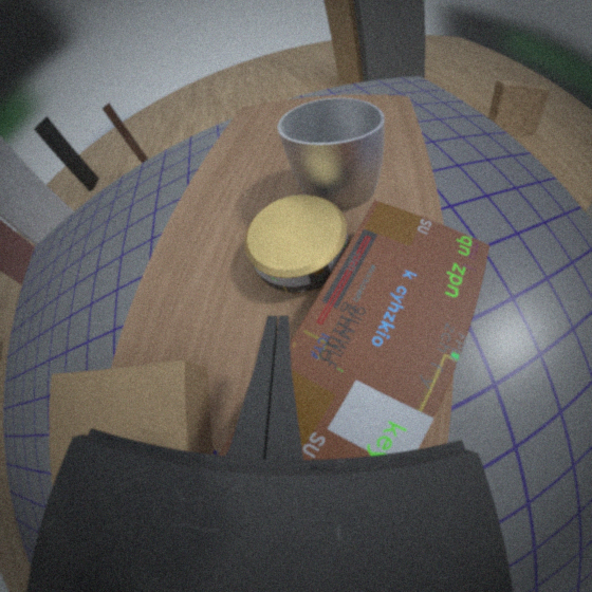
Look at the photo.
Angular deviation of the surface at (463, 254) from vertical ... 90 deg
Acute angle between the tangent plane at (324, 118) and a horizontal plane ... 89 deg
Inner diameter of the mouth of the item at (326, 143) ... 8.9 cm
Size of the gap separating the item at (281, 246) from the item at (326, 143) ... 0.9 cm
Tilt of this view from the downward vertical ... 28 deg
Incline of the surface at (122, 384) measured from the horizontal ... 0 deg
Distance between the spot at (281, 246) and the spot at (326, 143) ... 8.7 cm
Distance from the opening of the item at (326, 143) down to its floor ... 7.9 cm
